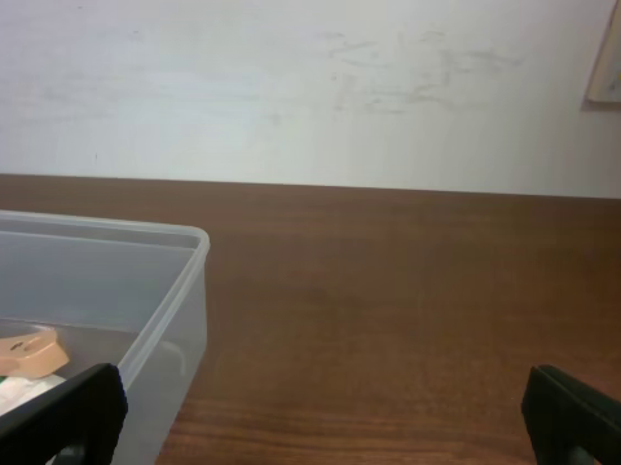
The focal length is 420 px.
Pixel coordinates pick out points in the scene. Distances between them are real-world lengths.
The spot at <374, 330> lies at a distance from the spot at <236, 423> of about 0.14m.
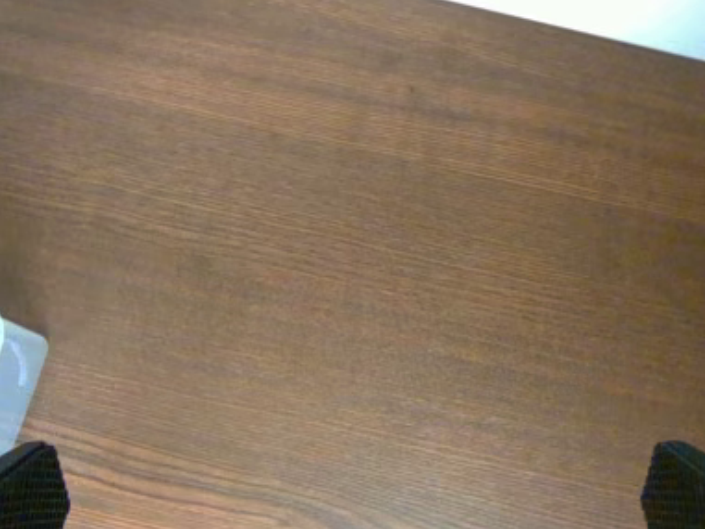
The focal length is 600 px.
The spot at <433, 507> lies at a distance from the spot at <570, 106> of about 0.33m.
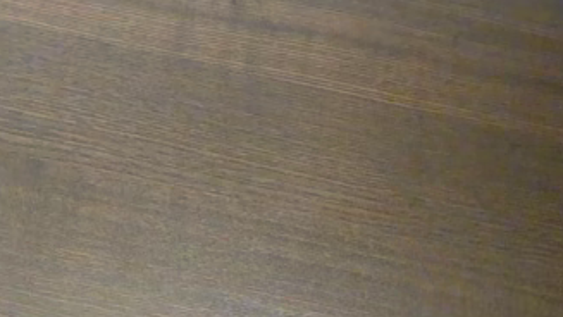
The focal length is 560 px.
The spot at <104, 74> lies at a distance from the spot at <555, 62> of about 0.40m.
